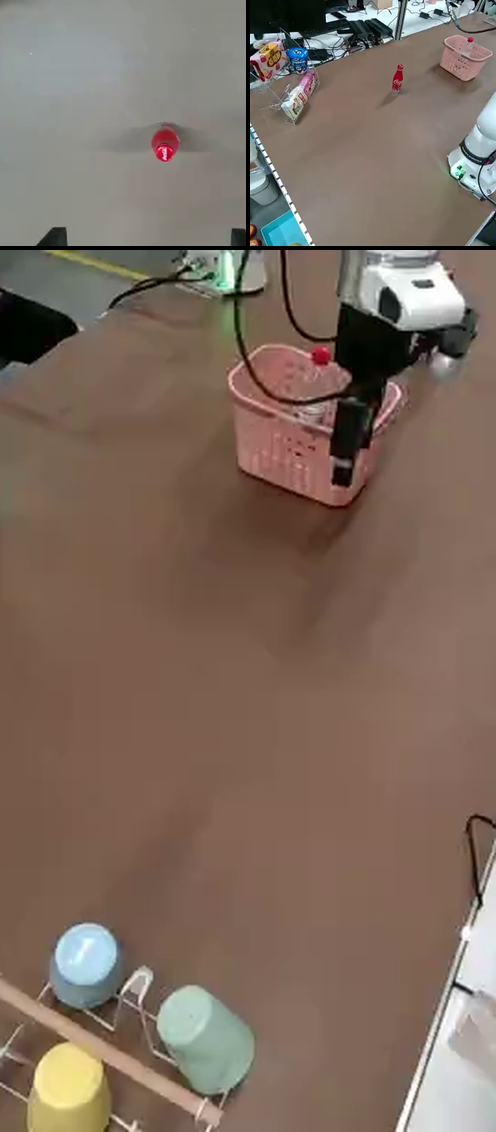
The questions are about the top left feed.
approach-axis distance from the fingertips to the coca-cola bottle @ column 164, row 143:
31.5 centimeters.
